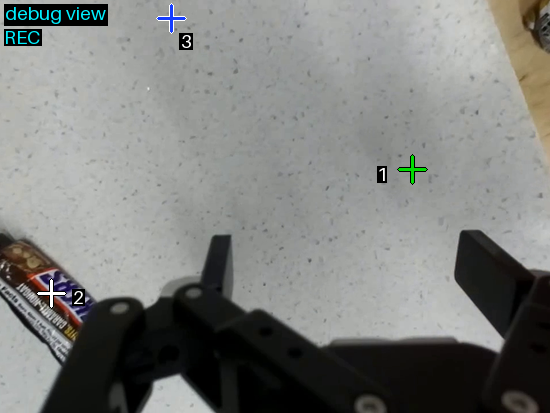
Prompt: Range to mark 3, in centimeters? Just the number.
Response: 22.3

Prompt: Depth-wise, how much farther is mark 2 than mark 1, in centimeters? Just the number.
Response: 5.0

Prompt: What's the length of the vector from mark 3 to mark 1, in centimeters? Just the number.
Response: 15.1

